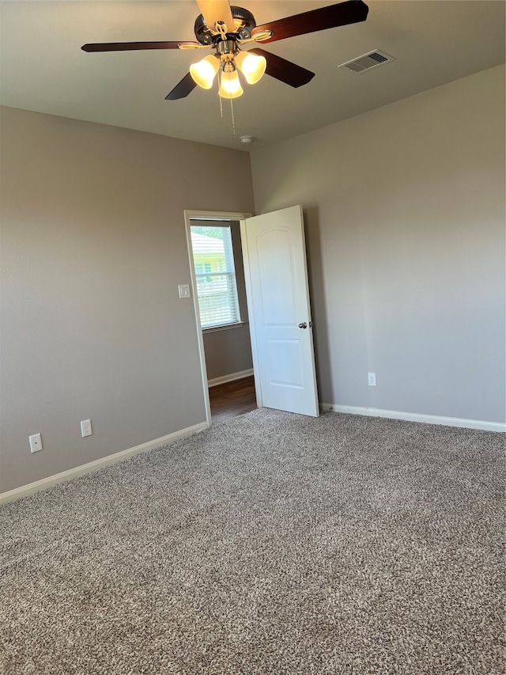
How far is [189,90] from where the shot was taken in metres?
2.13

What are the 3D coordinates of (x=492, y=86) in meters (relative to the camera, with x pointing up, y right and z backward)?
(1.79, 1.70, -3.07)

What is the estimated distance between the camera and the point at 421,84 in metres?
3.22

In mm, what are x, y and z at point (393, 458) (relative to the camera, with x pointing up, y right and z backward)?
(-875, 1015, -3121)

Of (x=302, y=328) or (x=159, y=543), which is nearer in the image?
(x=159, y=543)

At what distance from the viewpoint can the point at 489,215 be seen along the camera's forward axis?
3.21 meters

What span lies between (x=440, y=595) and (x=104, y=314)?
9.42ft

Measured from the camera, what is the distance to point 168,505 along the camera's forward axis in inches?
109

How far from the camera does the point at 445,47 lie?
269cm

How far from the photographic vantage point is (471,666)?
1479 millimetres

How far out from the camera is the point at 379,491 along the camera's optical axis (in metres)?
2.69

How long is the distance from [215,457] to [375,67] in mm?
3028

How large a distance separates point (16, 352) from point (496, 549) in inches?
122

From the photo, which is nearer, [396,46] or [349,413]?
[396,46]

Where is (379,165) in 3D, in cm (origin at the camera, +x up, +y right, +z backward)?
(148, 109, -372)

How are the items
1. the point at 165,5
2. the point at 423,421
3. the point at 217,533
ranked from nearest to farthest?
the point at 165,5
the point at 217,533
the point at 423,421

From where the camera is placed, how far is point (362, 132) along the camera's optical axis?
377 centimetres

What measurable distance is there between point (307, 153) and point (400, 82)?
1.15 m

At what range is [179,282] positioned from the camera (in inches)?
156

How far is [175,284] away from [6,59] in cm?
199

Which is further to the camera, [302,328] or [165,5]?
[302,328]

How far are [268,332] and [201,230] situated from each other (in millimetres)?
2237

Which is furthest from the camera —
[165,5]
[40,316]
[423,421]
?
[423,421]
